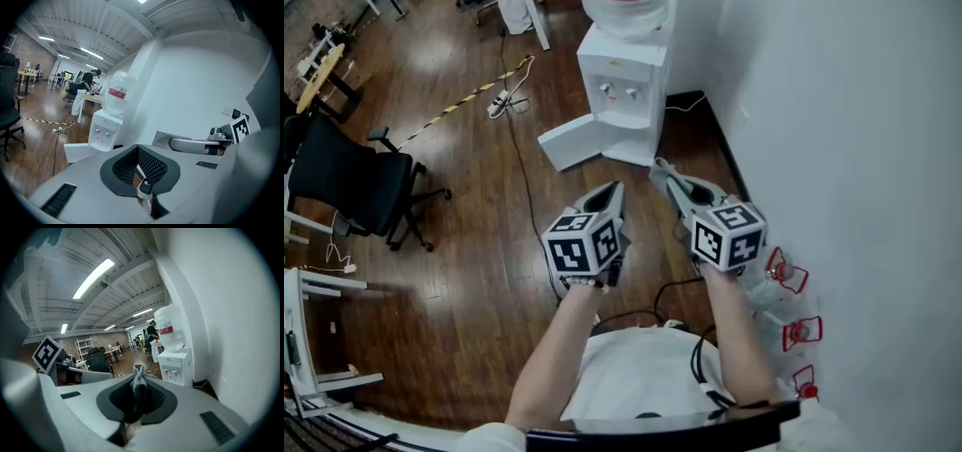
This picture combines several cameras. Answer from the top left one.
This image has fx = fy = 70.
1. Camera-to-person seen at column 85, row 87 range in cm? Use a full sentence.
The camera's distance to the person seen at column 85, row 87 comes out to 137.6 cm.
2. Where along the depth axis is the surface at column 83, row 139, counting from the camera in cm? Use a full sentence.
The surface at column 83, row 139 has a depth from the camera of 97.7 cm.
3. Find the depth of the dispenser seen at column 103, row 131. Report lengths in cm. Use a full sentence.
The z-distance from the camera to the dispenser seen at column 103, row 131 is 58.7 cm.
4. How far apart are the person seen at column 85, row 87 and the dispenser seen at column 103, row 131 in real space, point to point in cm? Use a full sentence.
Measured in 3D, the distance from the person seen at column 85, row 87 to the dispenser seen at column 103, row 131 is 153.4 cm.
